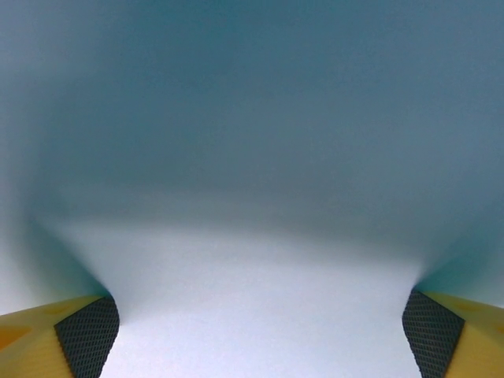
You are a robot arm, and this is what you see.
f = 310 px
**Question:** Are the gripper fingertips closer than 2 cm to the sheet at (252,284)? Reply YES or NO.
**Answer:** YES

